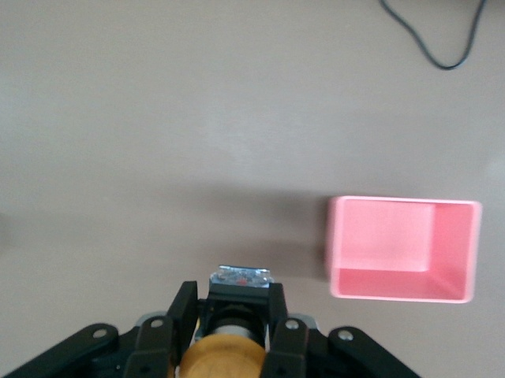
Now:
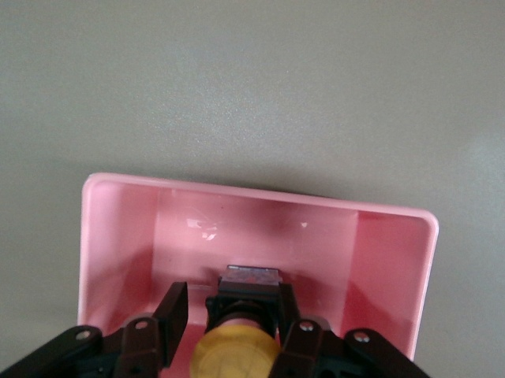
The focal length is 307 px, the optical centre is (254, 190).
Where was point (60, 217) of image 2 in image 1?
[280, 218]
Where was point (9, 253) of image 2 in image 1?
[254, 239]
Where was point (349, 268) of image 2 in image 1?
[430, 233]
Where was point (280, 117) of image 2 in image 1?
[390, 160]
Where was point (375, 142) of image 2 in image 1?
[438, 169]
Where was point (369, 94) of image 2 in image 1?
[434, 145]
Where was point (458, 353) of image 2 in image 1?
[491, 275]
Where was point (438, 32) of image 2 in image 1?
[466, 113]
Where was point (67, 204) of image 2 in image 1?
[284, 211]
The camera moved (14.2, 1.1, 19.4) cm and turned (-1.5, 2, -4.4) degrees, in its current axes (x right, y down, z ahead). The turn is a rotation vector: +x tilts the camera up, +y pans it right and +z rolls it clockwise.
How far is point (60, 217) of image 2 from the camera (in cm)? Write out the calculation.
In image 1: (280, 218)
Lens distortion: small
With the camera's turn undone = (280, 218) rotated by (1.5, -2, 4.4) degrees = (267, 211)
Parallax in x = 267 - 60 = 207 px
Pixels from centre = 267 - 254 = 13 px
Depth = (focal length * move right - pixels from centre * move ahead) / parallax = (307 * 14.2 - 13 * 19.4) / 207 = (4359.4 - 252.2) / 207 = 4107.2 / 207 = 19.8 cm
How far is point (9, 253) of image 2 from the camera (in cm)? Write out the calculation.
In image 1: (254, 239)
Lens distortion: small
With the camera's turn undone = (254, 239) rotated by (1.5, -2, 4.4) degrees = (240, 230)
Parallax in x = 240 - 9 = 231 px
Pixels from centre = 240 - 254 = -14 px
Depth = (focal length * move right - pixels from centre * move ahead) / parallax = (307 * 14.2 - (-14) * 19.4) / 231 = (4359.4 - (-271.6)) / 231 = 4631 / 231 = 20.0 cm
